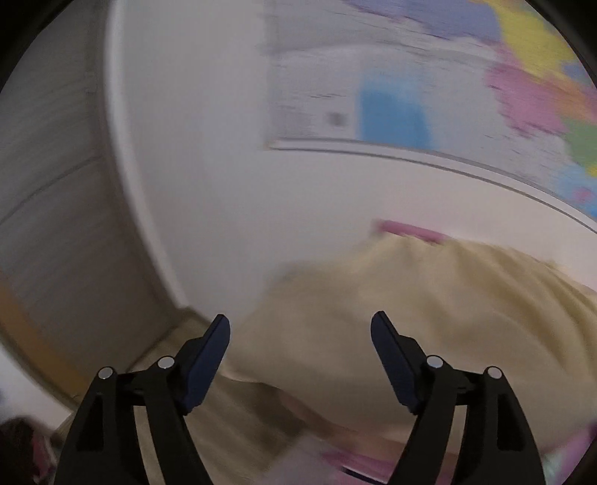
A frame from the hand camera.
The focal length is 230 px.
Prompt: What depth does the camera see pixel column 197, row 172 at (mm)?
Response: 529 mm

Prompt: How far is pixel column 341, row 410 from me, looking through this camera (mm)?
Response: 130 mm

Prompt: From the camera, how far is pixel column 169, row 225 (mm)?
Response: 790 mm

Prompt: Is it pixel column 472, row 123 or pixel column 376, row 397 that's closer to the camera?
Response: pixel column 376, row 397

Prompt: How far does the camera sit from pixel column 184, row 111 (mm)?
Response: 439 mm

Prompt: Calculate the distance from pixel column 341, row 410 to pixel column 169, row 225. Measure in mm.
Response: 874 mm

